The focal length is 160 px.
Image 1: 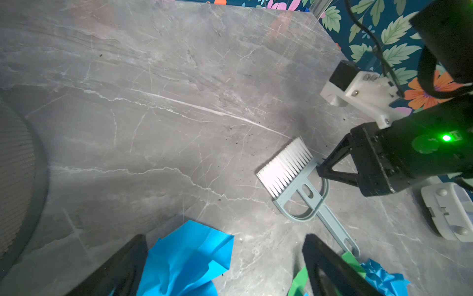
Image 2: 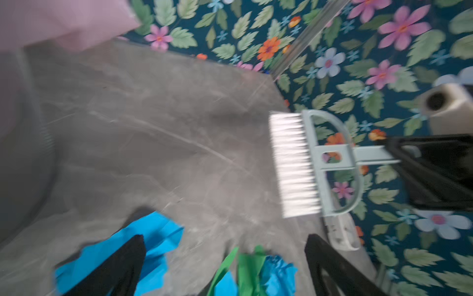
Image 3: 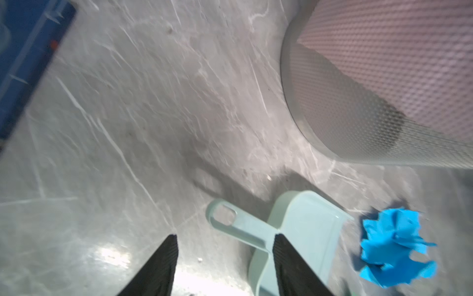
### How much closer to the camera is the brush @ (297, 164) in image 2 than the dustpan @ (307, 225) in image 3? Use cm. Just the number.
2.9

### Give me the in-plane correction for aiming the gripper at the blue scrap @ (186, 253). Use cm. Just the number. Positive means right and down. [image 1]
(-3.7, 6.6)

